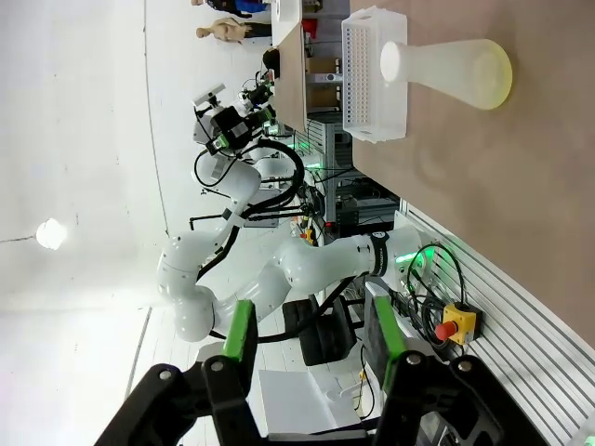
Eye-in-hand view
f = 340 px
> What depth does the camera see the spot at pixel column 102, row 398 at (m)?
2.318 m
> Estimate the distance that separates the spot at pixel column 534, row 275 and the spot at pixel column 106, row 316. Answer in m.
3.956 m
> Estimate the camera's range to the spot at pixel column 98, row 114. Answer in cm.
341.2 cm
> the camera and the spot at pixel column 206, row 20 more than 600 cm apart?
no
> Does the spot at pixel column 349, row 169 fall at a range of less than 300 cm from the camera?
yes
